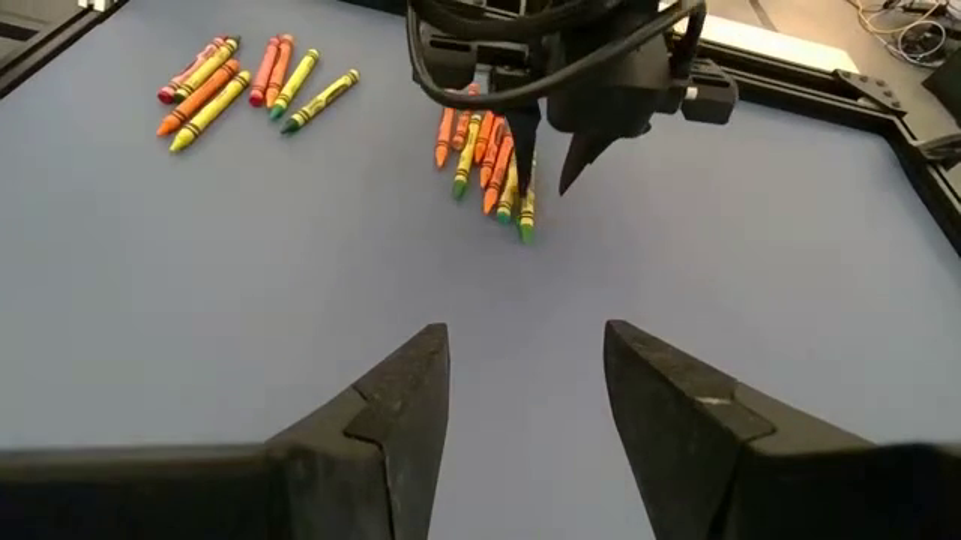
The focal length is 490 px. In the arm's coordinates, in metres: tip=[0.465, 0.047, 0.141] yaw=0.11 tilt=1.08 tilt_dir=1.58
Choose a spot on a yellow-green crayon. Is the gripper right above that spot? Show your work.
Yellow-green crayon: at (191, 129)
Going straight down, the gripper lands at: (443, 509)
Offset right in the picture ≈ -0.177 m
Offset up in the picture ≈ 0.214 m
Picture right, in the arm's axes = (cos(yaw), sin(yaw)) = (cos(0.11), sin(0.11)) = (0.994, 0.110)
Picture up, in the arm's axes = (-sin(yaw), cos(yaw)) = (-0.110, 0.994)
Move = offset right × picture right + offset up × picture up = -0.177 × (0.994, 0.110) + 0.214 × (-0.110, 0.994) = (-0.199, 0.193) m
Target = tip + move = (0.465, 0.047) + (-0.199, 0.193) = (0.266, 0.240) m
Distance to move = √((-0.199)² + 0.193²) = 0.277 m
Lined up (within 0.02 m)? 0.277 ≥ 0.02, so no
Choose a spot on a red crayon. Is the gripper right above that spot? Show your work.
Red crayon: at (165, 95)
Going straight down, the gripper lands at: (443, 509)
Offset right in the picture ≈ -0.204 m
Offset up in the picture ≈ 0.243 m
Picture right, in the arm's axes = (cos(yaw), sin(yaw)) = (cos(0.11), sin(0.11)) = (0.994, 0.110)
Picture up, in the arm's axes = (-sin(yaw), cos(yaw)) = (-0.110, 0.994)
Move = offset right × picture right + offset up × picture up = -0.204 × (0.994, 0.110) + 0.243 × (-0.110, 0.994) = (-0.230, 0.219) m
Target = tip + move = (0.465, 0.047) + (-0.230, 0.219) = (0.235, 0.266) m
Distance to move = √((-0.230)² + 0.219²) = 0.318 m
Lined up (within 0.02 m)? 0.318 ≥ 0.02, so no
